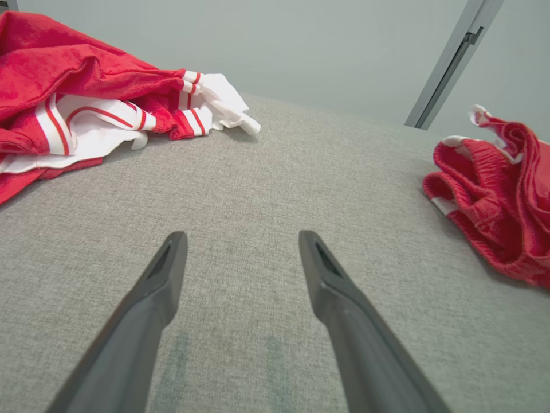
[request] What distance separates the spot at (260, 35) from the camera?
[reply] Roughly 62.8 centimeters
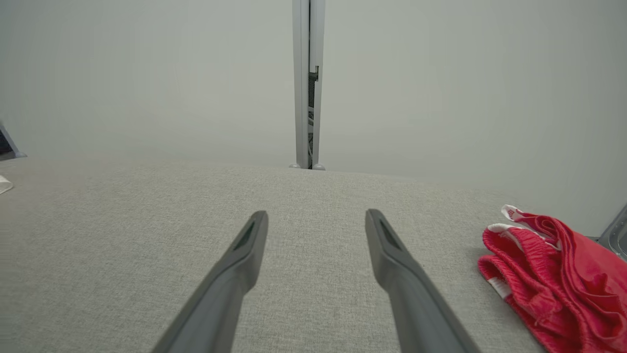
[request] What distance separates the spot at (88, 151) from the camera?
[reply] Roughly 75.7 centimeters
